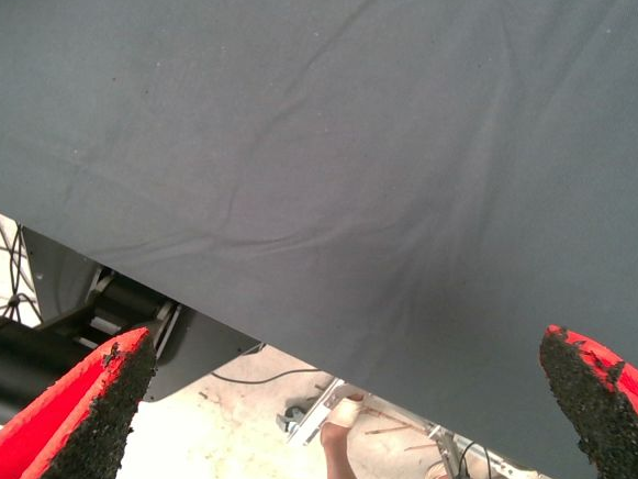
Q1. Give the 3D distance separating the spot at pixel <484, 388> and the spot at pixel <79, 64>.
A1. 0.412 m

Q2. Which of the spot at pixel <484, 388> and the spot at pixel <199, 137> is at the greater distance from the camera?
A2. the spot at pixel <484, 388>

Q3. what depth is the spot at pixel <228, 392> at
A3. 1.303 m

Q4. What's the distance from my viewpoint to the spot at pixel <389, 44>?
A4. 0.289 m

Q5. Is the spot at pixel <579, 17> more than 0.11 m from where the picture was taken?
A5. yes

